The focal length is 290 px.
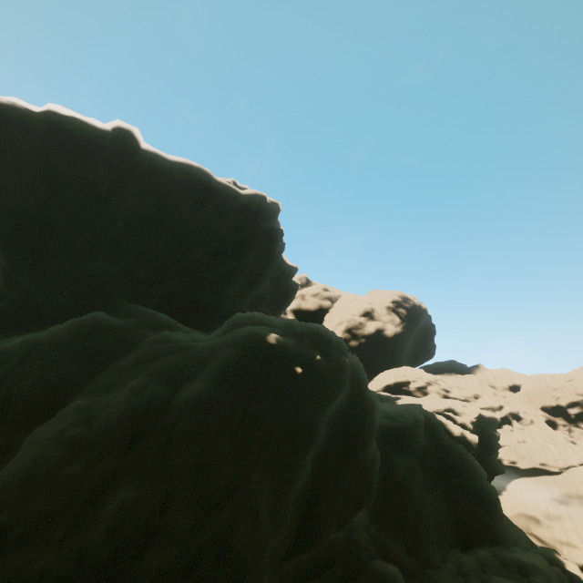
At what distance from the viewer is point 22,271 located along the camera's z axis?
22641mm

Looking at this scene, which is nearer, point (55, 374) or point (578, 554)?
point (55, 374)

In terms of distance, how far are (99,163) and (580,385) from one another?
8193 centimetres

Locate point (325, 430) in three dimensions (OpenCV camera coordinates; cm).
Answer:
(206, 838, 1759)

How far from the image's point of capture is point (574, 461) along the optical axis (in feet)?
138

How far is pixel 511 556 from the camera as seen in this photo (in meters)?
20.3

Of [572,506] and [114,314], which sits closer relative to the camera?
[114,314]

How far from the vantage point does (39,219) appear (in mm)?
23109

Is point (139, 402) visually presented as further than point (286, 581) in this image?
No

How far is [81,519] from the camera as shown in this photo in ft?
31.2

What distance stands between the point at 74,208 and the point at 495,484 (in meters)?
67.7

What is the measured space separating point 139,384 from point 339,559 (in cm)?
1450

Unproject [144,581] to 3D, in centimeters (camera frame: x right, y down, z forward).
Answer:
(-431, 850, 854)

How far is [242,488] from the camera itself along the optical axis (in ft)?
32.8

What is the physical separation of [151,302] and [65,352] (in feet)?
35.0

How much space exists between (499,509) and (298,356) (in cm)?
2464

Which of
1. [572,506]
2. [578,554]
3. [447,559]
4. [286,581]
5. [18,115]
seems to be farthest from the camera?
[572,506]

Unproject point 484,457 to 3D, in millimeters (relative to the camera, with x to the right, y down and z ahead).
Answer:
(22162, 19123, 33531)

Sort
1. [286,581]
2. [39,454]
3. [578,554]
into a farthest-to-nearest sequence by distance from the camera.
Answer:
1. [578,554]
2. [286,581]
3. [39,454]

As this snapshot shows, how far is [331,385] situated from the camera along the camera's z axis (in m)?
14.9

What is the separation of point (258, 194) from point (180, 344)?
26.3 m

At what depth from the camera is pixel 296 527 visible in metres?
14.5

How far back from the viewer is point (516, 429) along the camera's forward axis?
52000 millimetres
